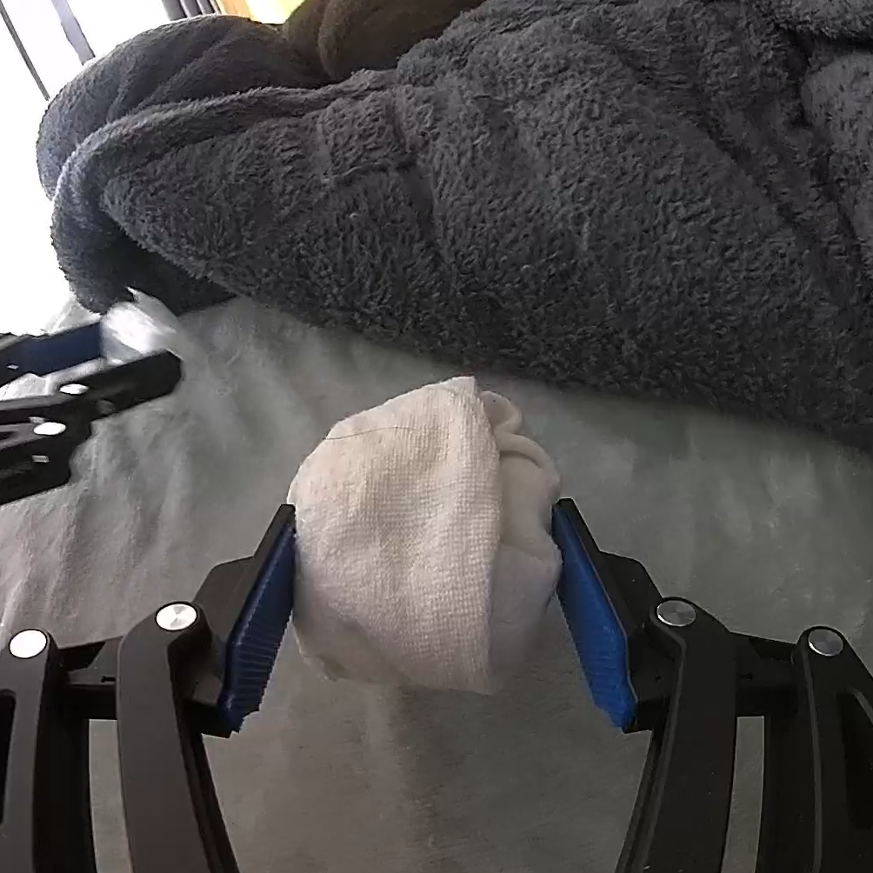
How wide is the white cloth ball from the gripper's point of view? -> 5.1 cm
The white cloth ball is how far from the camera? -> 9.4 cm
